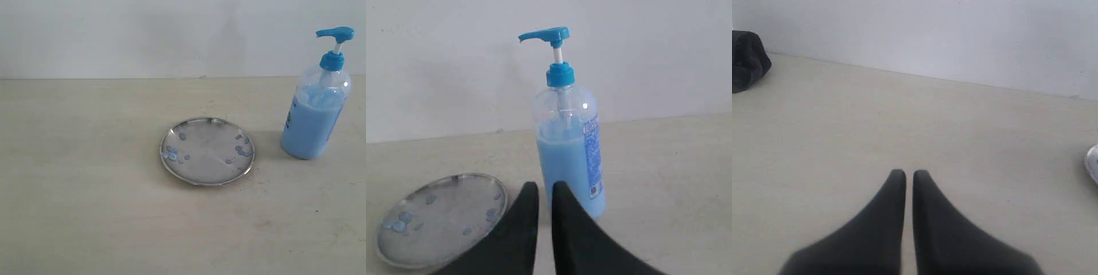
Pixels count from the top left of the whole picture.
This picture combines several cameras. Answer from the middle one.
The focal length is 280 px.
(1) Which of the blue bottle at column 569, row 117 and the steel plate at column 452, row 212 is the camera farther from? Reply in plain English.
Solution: Comparing how far the blue bottle at column 569, row 117 and the steel plate at column 452, row 212 are from the camera, the farther is the steel plate.
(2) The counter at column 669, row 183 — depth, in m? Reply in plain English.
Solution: In camera coordinates, the counter at column 669, row 183 has a depth of 0.464m.
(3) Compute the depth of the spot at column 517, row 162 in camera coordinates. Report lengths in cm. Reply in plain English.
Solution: The z-distance from the camera to the spot at column 517, row 162 is 60.2cm.
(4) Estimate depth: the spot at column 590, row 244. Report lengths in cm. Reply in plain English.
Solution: The spot at column 590, row 244 appears at a camera distance of 7.3cm.
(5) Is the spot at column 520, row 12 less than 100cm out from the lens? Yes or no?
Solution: Yes.
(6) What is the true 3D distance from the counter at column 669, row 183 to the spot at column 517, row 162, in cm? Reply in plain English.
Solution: The counter at column 669, row 183 and the spot at column 517, row 162 sit about 29.7cm from each other.
